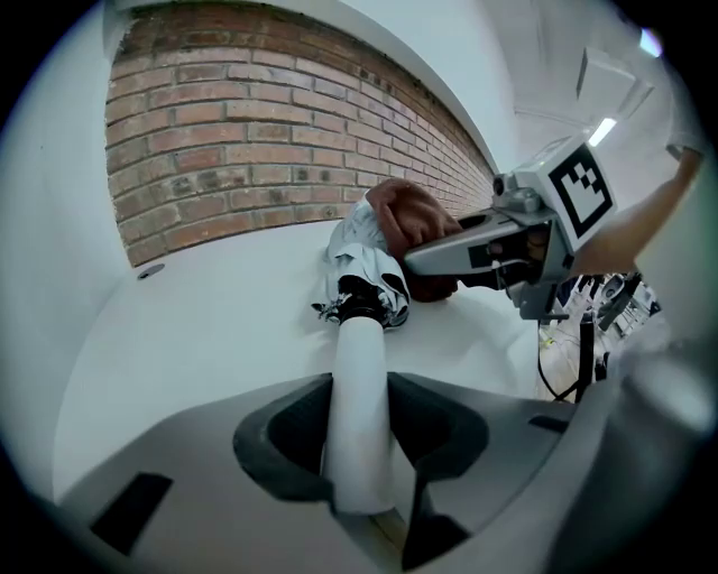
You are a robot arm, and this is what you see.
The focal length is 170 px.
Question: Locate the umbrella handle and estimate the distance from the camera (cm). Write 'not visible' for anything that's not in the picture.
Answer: 360,415, 7.3 cm

